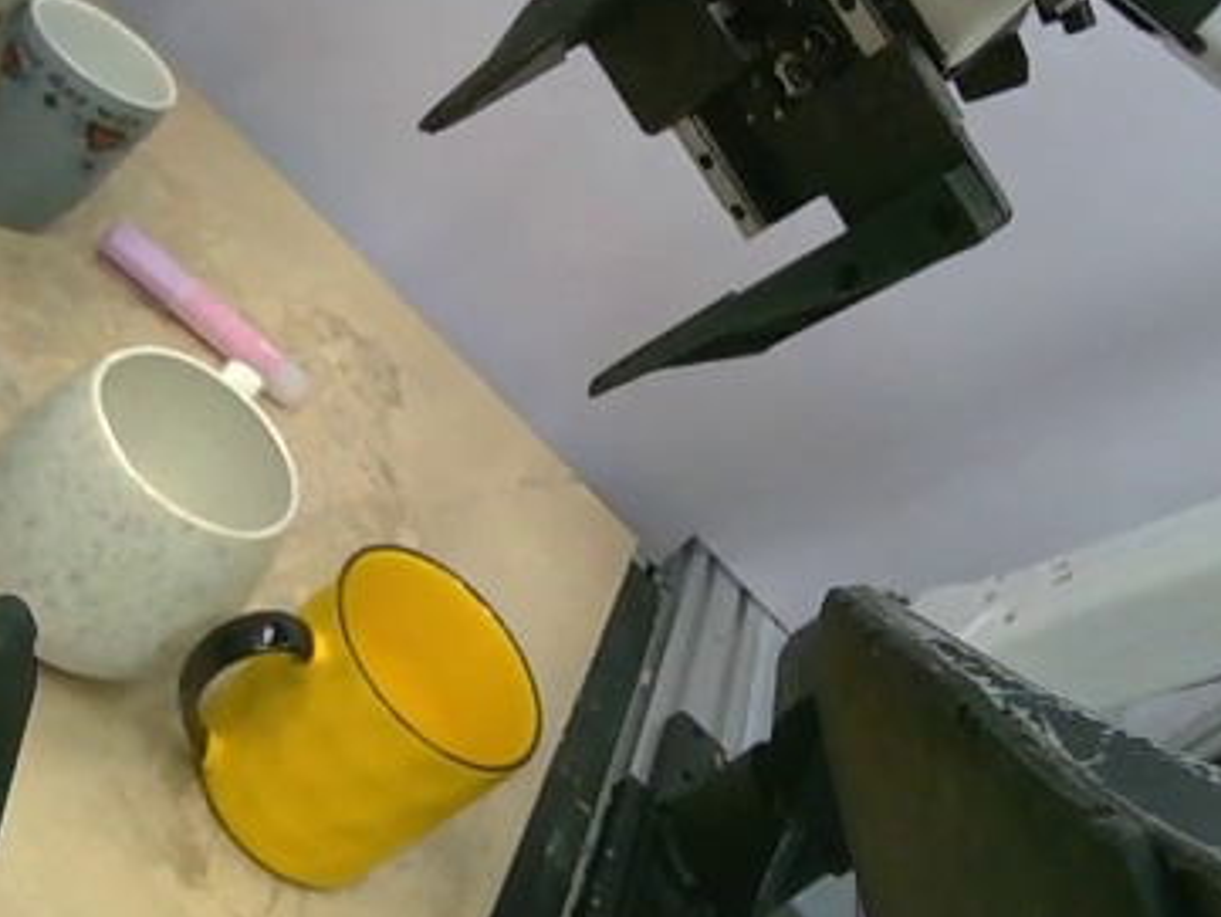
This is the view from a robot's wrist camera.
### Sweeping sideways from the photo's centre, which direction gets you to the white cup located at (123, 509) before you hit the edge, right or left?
Left

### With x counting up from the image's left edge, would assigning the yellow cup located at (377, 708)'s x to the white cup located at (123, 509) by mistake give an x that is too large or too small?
Too large

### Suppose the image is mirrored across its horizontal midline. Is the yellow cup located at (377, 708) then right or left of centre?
Left

